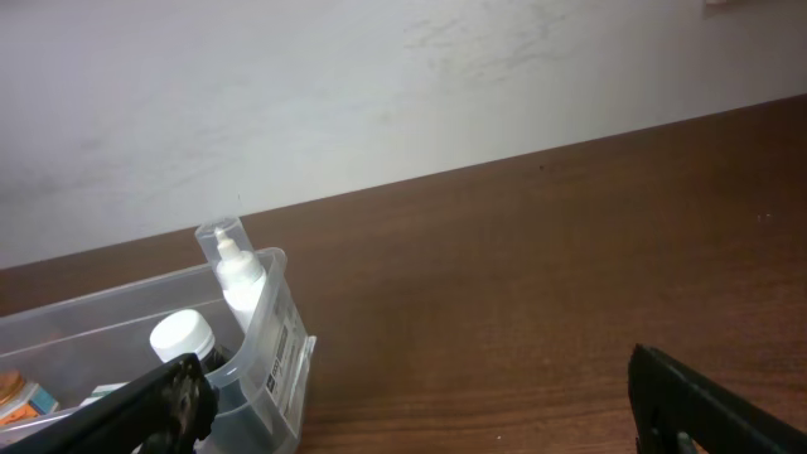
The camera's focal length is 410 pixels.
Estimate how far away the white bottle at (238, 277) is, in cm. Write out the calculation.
True size ≈ 2.8 cm
Opposite edges: (222, 283), (264, 269)
Size in the image = √((264 - 222)² + (283 - 269)²) = 44 px
Distance from the camera = focal length · true size / size in the image = 410 · 2.8 / 44 = 26.1 cm
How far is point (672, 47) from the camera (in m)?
0.519
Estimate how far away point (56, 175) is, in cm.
68.1
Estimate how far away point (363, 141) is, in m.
0.616
